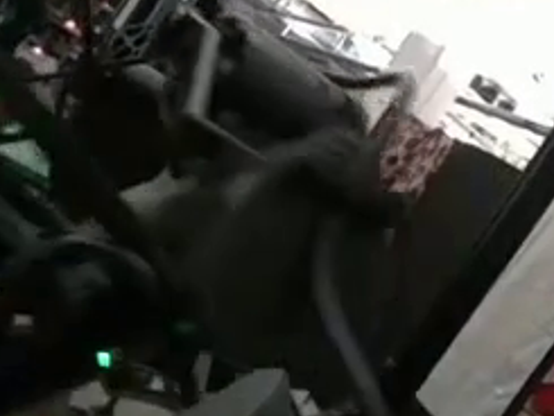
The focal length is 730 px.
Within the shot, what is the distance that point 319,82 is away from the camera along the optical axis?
0.317 meters

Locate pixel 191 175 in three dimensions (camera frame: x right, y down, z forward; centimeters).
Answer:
(-3.0, -1.1, 27.7)

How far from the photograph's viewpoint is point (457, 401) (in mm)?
2659

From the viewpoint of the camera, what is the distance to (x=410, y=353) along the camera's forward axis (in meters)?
0.719

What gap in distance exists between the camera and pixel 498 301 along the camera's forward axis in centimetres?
286.2

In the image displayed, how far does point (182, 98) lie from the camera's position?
292 millimetres

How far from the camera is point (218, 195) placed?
0.874 feet

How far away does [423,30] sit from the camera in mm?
4709

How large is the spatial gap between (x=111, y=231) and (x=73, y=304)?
29mm

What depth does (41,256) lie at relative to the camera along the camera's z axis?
0.810 feet

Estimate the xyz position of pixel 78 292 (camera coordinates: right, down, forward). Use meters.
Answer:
(-0.063, 0.028, 0.254)

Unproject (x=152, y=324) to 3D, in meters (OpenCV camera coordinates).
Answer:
(-0.043, 0.042, 0.271)

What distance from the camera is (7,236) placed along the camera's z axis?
0.797ft
